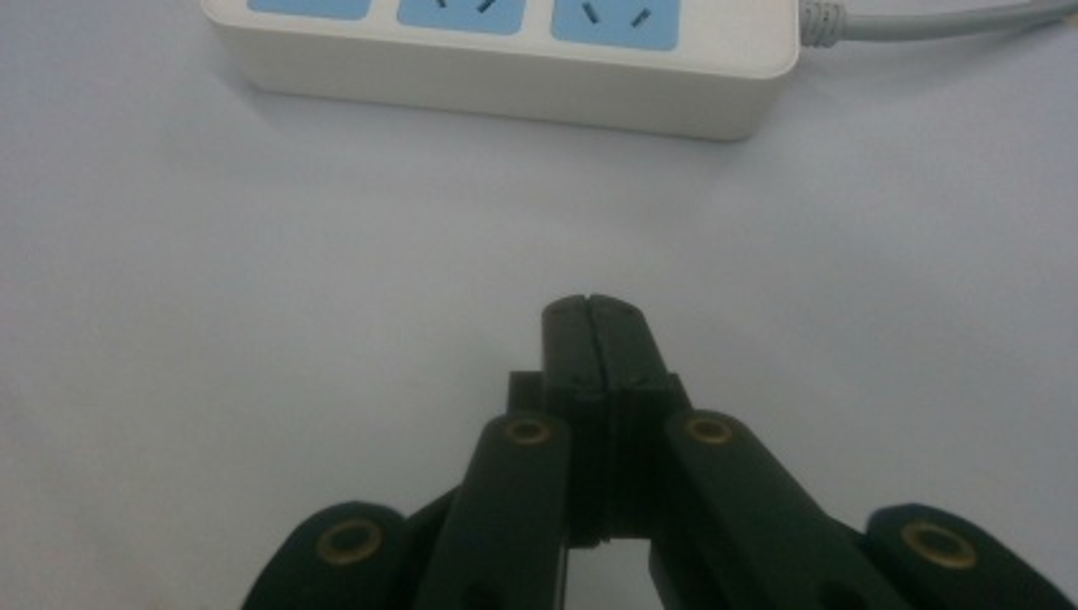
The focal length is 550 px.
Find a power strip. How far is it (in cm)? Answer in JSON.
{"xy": [659, 67], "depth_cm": 14.8}
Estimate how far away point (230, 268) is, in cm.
16.0
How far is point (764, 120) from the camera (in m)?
0.18
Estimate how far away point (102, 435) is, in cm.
14.6
